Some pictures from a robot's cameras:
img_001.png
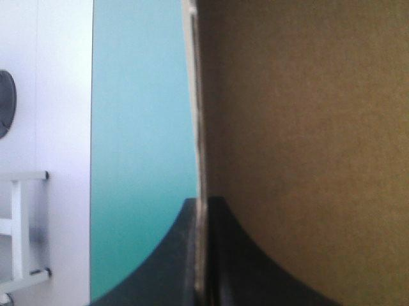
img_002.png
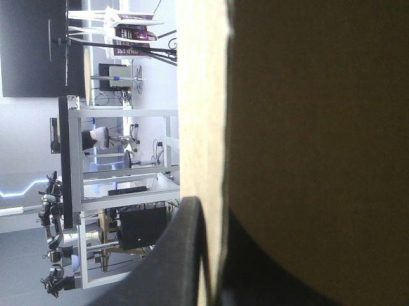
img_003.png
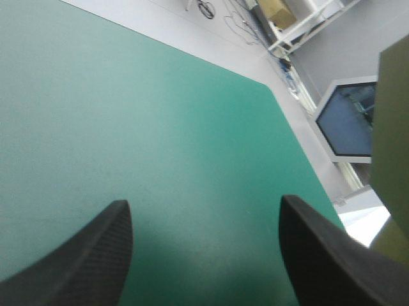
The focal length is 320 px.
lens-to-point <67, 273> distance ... 0.07 metres.
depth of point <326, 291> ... 0.08 metres.
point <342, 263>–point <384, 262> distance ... 0.01 metres.
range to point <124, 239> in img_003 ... 0.11 metres.
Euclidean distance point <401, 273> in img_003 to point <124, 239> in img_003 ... 0.08 metres.
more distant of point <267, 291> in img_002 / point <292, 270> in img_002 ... Point <292, 270> in img_002.
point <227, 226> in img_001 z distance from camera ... 0.09 metres.
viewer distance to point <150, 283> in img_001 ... 0.07 metres.
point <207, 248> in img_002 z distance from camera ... 0.10 metres.
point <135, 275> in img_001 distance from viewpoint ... 0.07 metres.
